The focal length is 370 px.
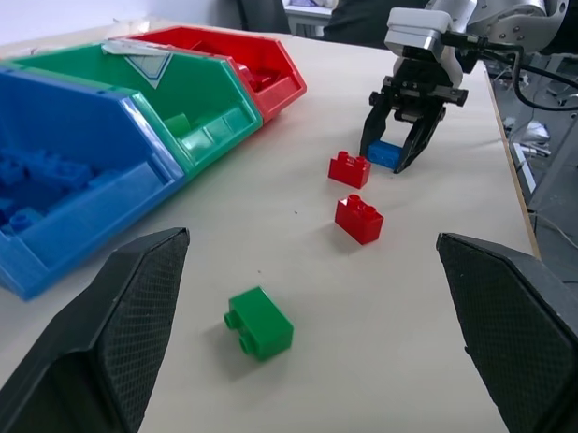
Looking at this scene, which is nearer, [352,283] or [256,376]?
[256,376]

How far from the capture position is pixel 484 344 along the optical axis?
7.8cm

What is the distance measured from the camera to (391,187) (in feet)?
0.992

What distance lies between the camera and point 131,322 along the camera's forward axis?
0.065 meters

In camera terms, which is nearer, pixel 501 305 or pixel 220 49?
pixel 501 305

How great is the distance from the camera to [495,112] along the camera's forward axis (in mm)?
458

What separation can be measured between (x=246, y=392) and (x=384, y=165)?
0.236 metres

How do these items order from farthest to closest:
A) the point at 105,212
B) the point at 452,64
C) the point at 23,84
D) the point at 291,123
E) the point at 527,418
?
the point at 291,123 → the point at 452,64 → the point at 23,84 → the point at 105,212 → the point at 527,418

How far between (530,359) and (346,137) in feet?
1.084

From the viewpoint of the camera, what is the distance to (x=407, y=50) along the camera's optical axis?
29.9 cm

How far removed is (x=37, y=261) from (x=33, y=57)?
0.224 metres

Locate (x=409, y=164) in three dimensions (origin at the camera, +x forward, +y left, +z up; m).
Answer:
(0.325, -0.106, 0.046)

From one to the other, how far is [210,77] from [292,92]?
0.102 metres

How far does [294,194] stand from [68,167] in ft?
0.541

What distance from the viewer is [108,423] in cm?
6.1

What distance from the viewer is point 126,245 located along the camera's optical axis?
0.081 metres

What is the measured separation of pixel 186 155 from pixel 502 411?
0.225 m

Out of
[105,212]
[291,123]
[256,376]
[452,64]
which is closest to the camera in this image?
[256,376]

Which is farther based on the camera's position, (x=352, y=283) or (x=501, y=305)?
(x=352, y=283)

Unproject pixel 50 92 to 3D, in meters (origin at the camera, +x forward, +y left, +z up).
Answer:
(0.250, 0.165, 0.086)

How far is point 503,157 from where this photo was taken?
13.86 inches

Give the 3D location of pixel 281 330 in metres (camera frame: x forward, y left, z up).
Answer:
(0.165, 0.004, -0.051)

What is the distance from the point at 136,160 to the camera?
240mm
